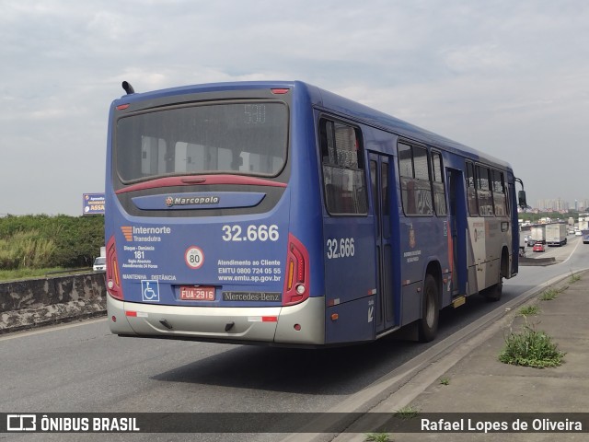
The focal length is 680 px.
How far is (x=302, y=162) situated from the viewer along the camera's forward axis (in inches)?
272

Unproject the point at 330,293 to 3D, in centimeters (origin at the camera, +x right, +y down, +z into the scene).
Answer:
(37, 74, 702)

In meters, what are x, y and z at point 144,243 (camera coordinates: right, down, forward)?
(-1.67, 0.25, 7.58)

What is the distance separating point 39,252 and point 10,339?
33540 millimetres

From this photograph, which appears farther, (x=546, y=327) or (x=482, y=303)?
(x=482, y=303)

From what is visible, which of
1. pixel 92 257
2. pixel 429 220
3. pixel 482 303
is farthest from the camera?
pixel 92 257

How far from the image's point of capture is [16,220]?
58.3 meters

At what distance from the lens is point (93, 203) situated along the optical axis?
7450 centimetres

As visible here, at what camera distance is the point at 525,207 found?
62.9 feet

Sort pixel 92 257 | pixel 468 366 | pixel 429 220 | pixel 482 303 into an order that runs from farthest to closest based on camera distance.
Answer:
pixel 92 257, pixel 482 303, pixel 429 220, pixel 468 366

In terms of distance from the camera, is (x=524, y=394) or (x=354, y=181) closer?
(x=524, y=394)

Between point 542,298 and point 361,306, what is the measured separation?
8681mm

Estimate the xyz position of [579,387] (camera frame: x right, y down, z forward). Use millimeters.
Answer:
(2759, 1609, 6613)

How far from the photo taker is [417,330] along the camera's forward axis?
33.5ft

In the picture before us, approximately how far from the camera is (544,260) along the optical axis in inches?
1999

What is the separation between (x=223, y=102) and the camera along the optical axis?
7336 millimetres

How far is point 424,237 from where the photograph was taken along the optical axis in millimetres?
10148

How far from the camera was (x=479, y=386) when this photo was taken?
6.76 meters

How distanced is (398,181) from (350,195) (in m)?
1.68

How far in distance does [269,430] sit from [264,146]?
2844mm

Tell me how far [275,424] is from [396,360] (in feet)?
11.6

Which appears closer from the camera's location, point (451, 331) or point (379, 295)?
point (379, 295)

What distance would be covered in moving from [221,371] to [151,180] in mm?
2561
